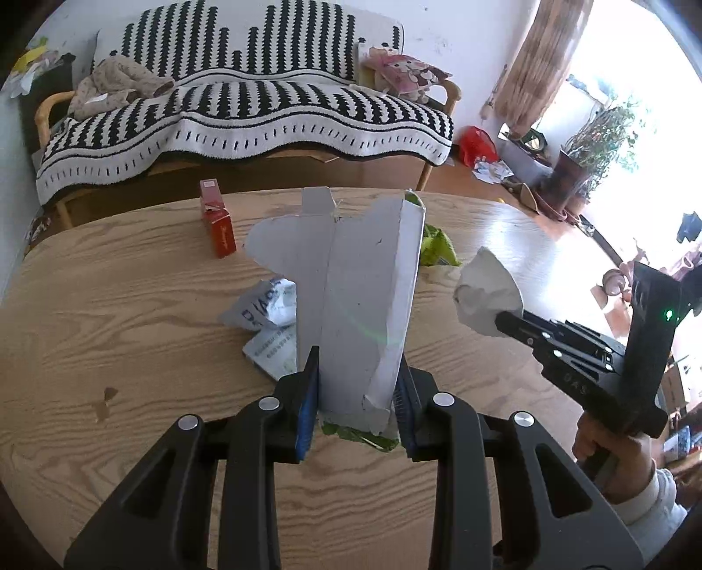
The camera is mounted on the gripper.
Pixel (448, 64) appears at a camera distance of one hundred thirty-five centimetres.
Pixel (261, 296) sits twenty-one centimetres from the camera.
The 3D distance between pixel (515, 130) and pixel (222, 128) comes to two hundred forty-five centimetres.
